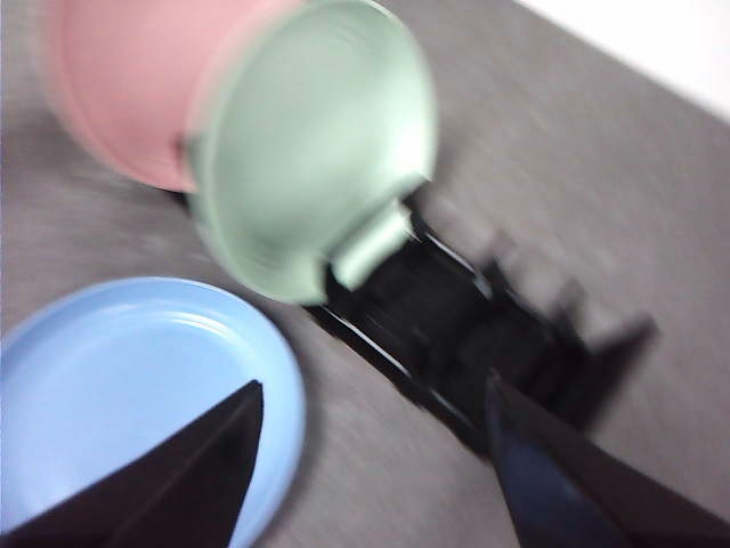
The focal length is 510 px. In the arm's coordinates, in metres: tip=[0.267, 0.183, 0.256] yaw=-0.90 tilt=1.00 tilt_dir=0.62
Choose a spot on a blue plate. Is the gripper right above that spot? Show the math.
Blue plate: at (115, 365)
Spot straight below the gripper: (339, 545)
Error right in the image ≈ -0.156 m
Error up in the image ≈ 0.103 m
Image right, in the arm's axes = (cos(yaw), sin(yaw)) = (cos(-0.90), sin(-0.90)) = (0.622, -0.783)
Image up, in the arm's axes = (-sin(yaw), cos(yaw)) = (0.783, 0.622)
Move = error right * image right + error up * image up = -0.156 * (0.622, -0.783) + 0.103 * (0.783, 0.622) = (-0.016, 0.186) m
New position = tip + move = (0.267, 0.183) + (-0.016, 0.186) = (0.251, 0.369) m
Distance to move = sqrt((-0.016)^2 + 0.186^2) = 0.187 m
Lined up (within 0.02 m)? 0.187 >= 0.02, so no
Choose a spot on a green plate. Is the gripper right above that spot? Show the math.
Green plate: at (313, 143)
Spot straight below the gripper: (339, 545)
Error right in the image ≈ -0.033 m
Error up in the image ≈ 0.227 m
Image right, in the arm's axes = (cos(yaw), sin(yaw)) = (cos(-0.90), sin(-0.90)) = (0.622, -0.783)
Image up, in the arm's axes = (-sin(yaw), cos(yaw)) = (0.783, 0.622)
Move = error right * image right + error up * image up = -0.033 * (0.622, -0.783) + 0.227 * (0.783, 0.622) = (0.157, 0.167) m
New position = tip + move = (0.267, 0.183) + (0.157, 0.167) = (0.424, 0.350) m
Distance to move = sqrt(0.157^2 + 0.167^2) = 0.229 m
Lined up (within 0.02 m)? 0.229 >= 0.02, so no
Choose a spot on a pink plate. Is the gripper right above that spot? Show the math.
Pink plate: at (128, 65)
Spot straight below the gripper: (339, 545)
Error right in the image ≈ -0.167 m
Error up in the image ≈ 0.282 m
Image right, in the arm's axes = (cos(yaw), sin(yaw)) = (cos(-0.90), sin(-0.90)) = (0.622, -0.783)
Image up, in the arm's axes = (-sin(yaw), cos(yaw)) = (0.783, 0.622)
Move = error right * image right + error up * image up = -0.167 * (0.622, -0.783) + 0.282 * (0.783, 0.622) = (0.117, 0.306) m
New position = tip + move = (0.267, 0.183) + (0.117, 0.306) = (0.384, 0.489) m
Distance to move = sqrt(0.117^2 + 0.306^2) = 0.328 m
Lined up (within 0.02 m)? 0.328 >= 0.02, so no
